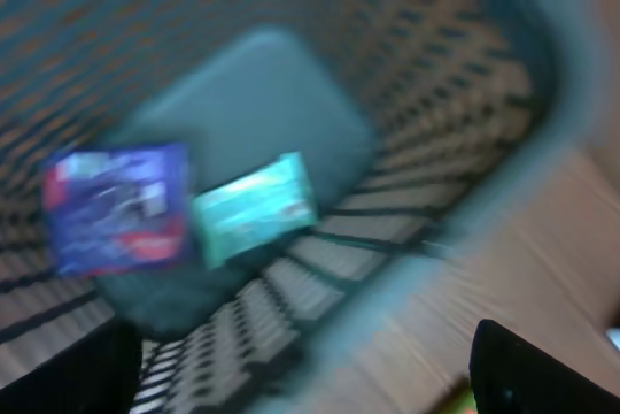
the purple pack L-R distance from jaws	0.175 m to the left
the green packet from gripper fingertips	0.323 m
the purple pack offset from the gripper tips along pointing direction	0.255 m
